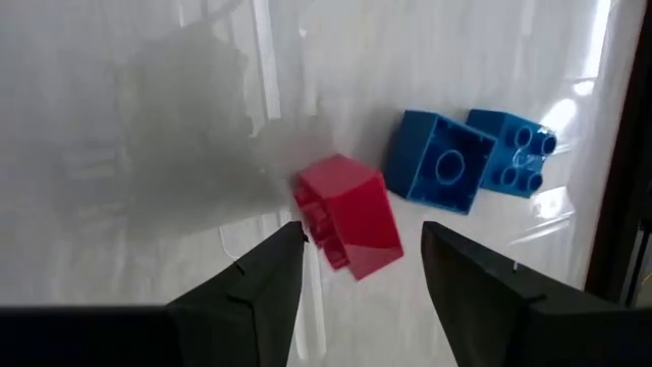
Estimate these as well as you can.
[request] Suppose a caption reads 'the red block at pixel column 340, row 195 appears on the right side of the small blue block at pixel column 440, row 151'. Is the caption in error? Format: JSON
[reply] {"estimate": "yes"}
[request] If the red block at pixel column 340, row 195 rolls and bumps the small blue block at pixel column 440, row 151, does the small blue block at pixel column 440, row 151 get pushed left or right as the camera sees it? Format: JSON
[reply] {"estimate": "right"}
